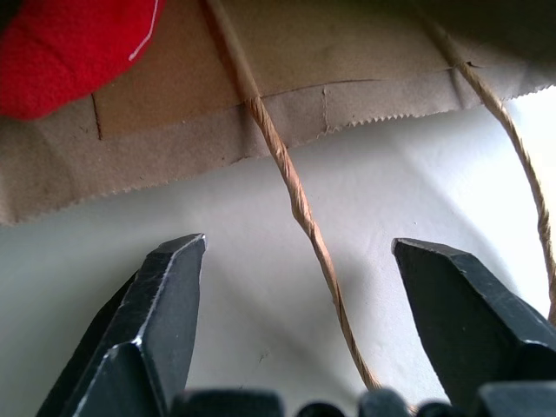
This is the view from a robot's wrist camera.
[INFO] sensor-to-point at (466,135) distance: 15.5 centimeters.
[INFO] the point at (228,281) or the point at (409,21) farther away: The point at (409,21).
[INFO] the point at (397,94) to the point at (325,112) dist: 3.1 centimeters.
